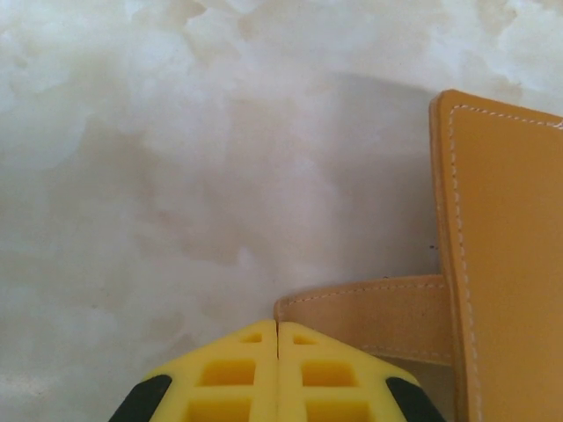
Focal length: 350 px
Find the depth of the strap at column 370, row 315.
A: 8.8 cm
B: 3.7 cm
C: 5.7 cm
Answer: A
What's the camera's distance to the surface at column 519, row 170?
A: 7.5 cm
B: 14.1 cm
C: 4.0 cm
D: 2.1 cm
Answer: A
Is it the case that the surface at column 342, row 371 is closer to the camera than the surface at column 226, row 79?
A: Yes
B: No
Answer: A
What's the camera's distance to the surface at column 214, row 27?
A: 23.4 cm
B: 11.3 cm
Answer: B
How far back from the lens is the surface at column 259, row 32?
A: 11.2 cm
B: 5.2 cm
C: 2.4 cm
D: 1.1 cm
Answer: A
